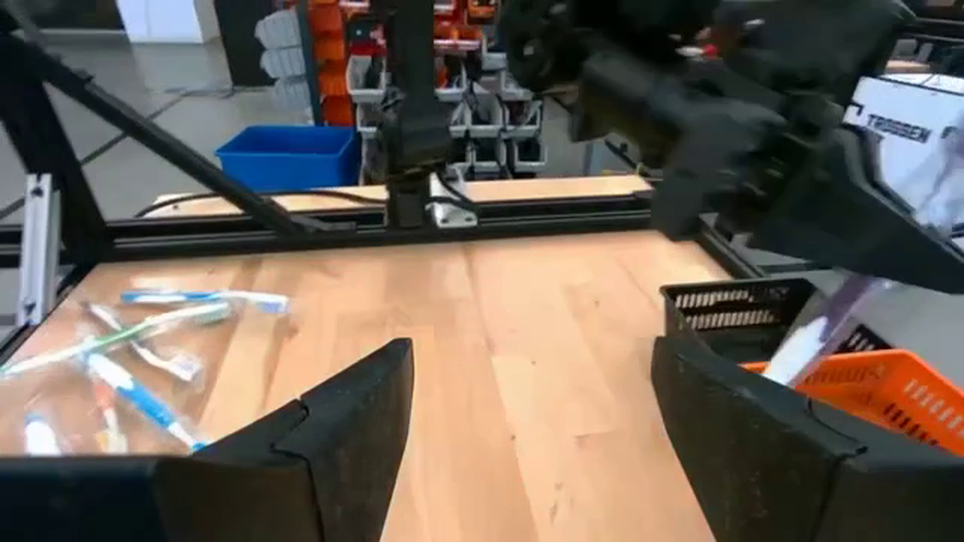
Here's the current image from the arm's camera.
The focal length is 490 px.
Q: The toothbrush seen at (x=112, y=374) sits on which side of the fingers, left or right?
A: Left.
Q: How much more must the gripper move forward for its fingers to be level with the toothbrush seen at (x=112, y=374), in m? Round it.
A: 0.24 meters.
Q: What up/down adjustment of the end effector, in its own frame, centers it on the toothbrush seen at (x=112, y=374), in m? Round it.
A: Down 0.16 meters.
